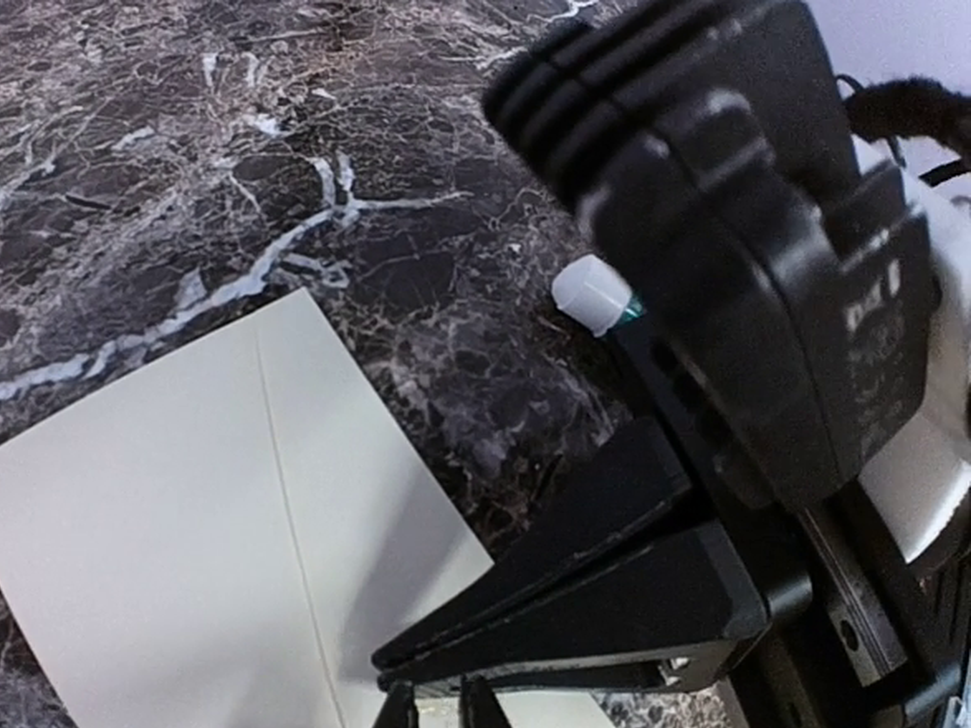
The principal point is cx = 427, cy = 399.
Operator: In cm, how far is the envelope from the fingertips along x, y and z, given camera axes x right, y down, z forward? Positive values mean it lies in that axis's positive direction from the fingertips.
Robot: (-5.4, -2.1, 3.2)
